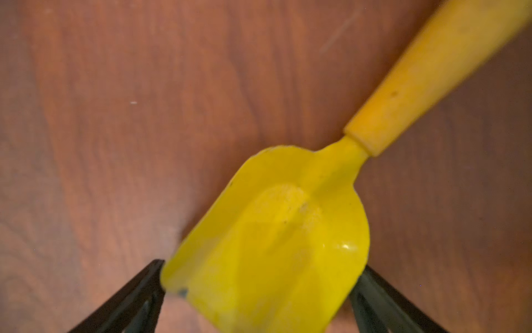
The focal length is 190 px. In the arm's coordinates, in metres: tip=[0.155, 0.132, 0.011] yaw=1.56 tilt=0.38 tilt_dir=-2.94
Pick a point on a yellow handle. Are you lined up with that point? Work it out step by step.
Yellow handle: at (470, 27)
Going straight down, the gripper lands at: (260, 263)
Offset right in the picture ≈ 0.077 m
Offset up in the picture ≈ 0.099 m
Picture right, in the arm's axes = (cos(yaw), sin(yaw)) = (cos(1.56), sin(1.56)) = (0.011, 1.000)
Picture up, in the arm's axes = (-sin(yaw), cos(yaw)) = (-1.000, 0.011)
Move = offset right × picture right + offset up × picture up = 0.077 × (0.011, 1.000) + 0.099 × (-1.000, 0.011) = (-0.098, 0.078) m
Goal = tip + move = (0.155, 0.132) + (-0.098, 0.078) = (0.057, 0.210) m
Distance to move = √((-0.098)² + 0.078²) = 0.125 m
Lined up (within 0.02 m)? 0.125 ≥ 0.02, so no
